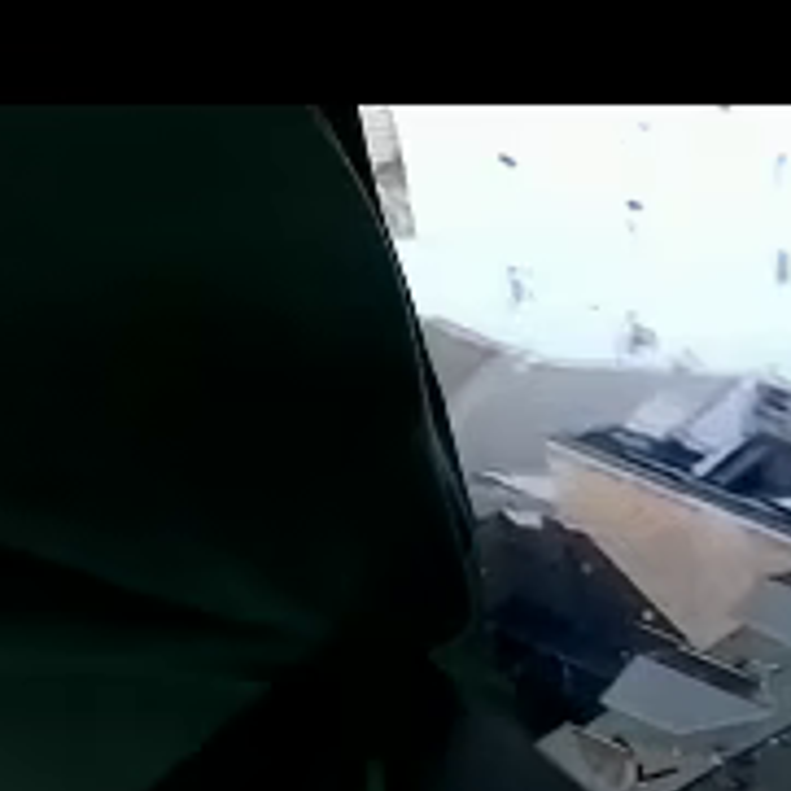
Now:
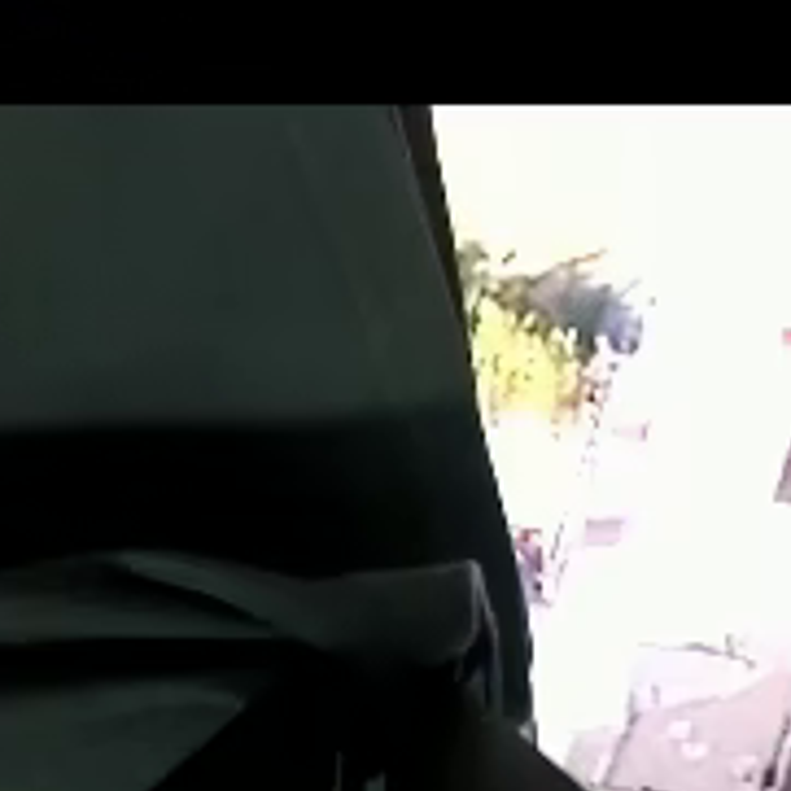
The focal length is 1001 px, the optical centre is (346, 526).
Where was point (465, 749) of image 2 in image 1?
on the gripper
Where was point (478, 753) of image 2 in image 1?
on the gripper
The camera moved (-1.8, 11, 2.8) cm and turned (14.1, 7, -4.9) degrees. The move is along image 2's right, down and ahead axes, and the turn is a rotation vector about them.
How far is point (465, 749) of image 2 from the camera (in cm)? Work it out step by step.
Match in image 1: it moves with the camera, so can't triangulate
Depth ≈ 11.8 cm
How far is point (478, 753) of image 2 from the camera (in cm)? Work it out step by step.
Match in image 1: it moves with the camera, so can't triangulate
Depth ≈ 11.6 cm
